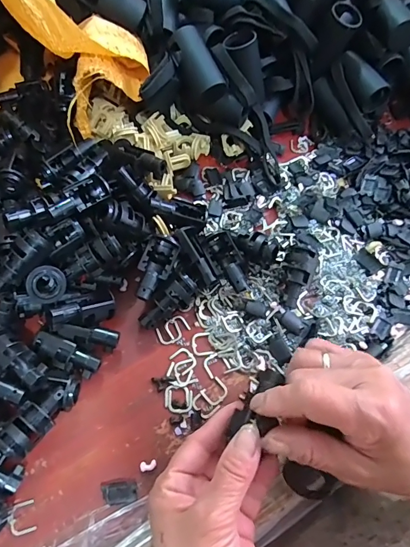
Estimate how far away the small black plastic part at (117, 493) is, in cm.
26.9
